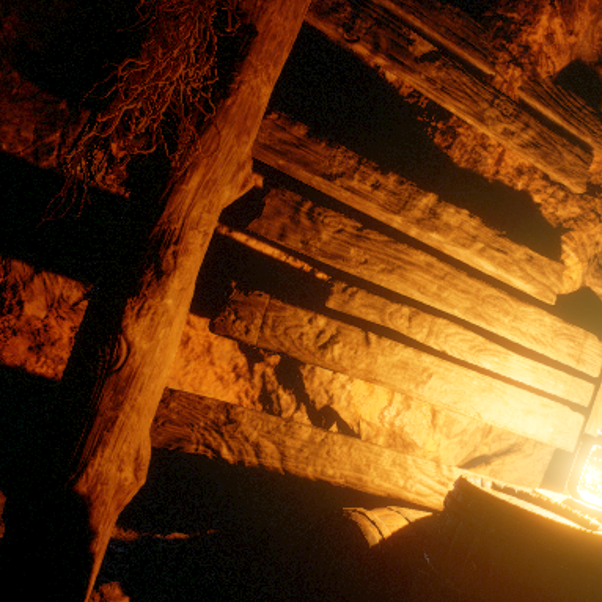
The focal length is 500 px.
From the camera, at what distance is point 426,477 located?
2.57 m

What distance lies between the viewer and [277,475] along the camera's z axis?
9.73 ft

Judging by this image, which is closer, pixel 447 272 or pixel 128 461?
pixel 128 461

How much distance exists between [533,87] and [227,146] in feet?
6.25

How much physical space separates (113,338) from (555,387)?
8.05 ft

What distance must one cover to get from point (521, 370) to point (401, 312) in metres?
0.86

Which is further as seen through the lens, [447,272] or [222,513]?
[222,513]

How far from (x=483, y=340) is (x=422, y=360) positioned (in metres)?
0.41

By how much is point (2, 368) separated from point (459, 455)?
2714mm

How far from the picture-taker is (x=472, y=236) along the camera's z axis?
2660 mm

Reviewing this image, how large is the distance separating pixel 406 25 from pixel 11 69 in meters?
1.83

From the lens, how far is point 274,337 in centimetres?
236

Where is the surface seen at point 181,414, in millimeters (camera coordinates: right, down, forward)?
(-500, 491, 2222)

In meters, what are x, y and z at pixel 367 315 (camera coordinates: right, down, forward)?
(0.34, 0.07, 2.50)

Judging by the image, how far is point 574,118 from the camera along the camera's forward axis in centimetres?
288

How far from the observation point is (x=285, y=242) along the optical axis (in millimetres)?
2380

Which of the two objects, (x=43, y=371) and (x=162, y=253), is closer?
(x=162, y=253)

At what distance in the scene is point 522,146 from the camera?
9.09 feet

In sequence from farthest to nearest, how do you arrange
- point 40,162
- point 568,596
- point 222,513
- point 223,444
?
1. point 222,513
2. point 40,162
3. point 223,444
4. point 568,596

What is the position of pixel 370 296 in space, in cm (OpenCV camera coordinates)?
(36, -2, 251)

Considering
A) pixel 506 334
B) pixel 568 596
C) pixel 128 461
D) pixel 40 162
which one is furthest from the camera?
pixel 506 334

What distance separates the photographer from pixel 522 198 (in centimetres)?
301

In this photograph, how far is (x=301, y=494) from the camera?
2955mm
